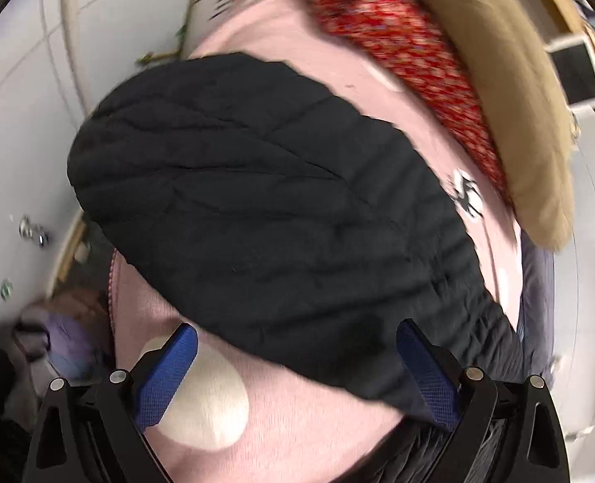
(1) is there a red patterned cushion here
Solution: Yep
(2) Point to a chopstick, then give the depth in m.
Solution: I can't see the chopstick here.
